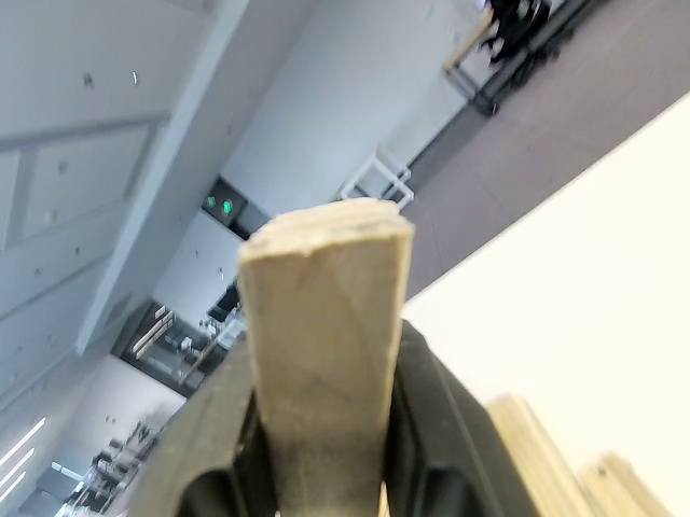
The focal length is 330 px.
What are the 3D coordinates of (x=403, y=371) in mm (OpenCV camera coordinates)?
(12, 18, 66)

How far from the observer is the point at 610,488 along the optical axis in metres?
0.182

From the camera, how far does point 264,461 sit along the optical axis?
0.201ft

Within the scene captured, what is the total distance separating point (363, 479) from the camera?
6.7cm

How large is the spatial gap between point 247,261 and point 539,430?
0.860 feet

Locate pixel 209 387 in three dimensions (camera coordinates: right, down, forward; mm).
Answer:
(-27, 21, 66)

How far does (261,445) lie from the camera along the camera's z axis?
0.060m

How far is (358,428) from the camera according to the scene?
0.061 meters

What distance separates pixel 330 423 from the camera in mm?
61

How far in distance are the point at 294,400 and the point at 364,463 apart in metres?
0.021

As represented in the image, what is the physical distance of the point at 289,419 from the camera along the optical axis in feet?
0.198

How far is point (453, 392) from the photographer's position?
0.201 feet

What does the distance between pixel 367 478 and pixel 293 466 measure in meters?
0.015

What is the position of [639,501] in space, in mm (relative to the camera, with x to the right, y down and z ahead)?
(158, 116, 168)

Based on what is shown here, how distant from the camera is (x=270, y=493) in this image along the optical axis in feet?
0.210
